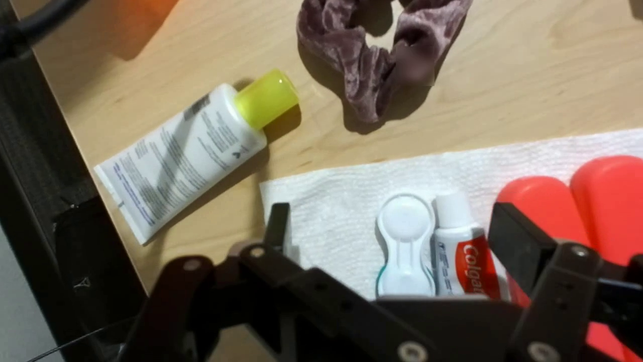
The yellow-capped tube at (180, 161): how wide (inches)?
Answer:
approx. 1.6 in
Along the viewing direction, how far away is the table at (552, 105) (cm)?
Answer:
approx. 19.9 cm
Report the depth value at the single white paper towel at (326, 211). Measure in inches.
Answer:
approx. 8.3 in
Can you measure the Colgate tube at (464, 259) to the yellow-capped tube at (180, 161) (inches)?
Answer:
approx. 6.2 in
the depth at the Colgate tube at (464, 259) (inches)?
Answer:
approx. 7.5 in
